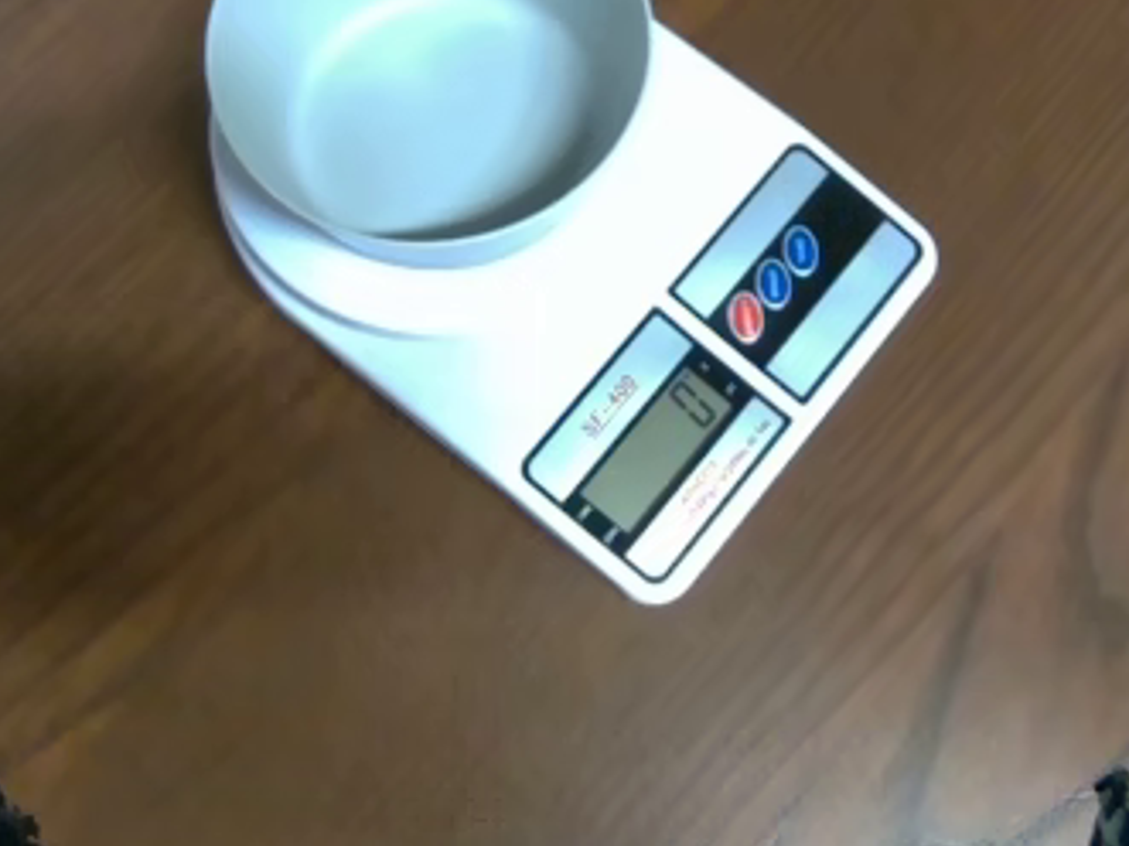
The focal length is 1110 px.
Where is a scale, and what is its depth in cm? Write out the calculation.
Position in the image: (622, 363)
Edge pixels: (407, 411), (698, 53)
Size in pixels = √((698 − 407)² + (411 − 53)²) = 461 px
True size ≈ 15.2 cm
Distance = focal length × true size ÷ size in pixels = 1110 × 15.2 ÷ 461 = 36.6 cm
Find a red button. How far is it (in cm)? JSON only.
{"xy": [745, 312], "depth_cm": 34.9}
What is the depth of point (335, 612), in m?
0.35
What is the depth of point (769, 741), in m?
0.34
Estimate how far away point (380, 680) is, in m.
0.34
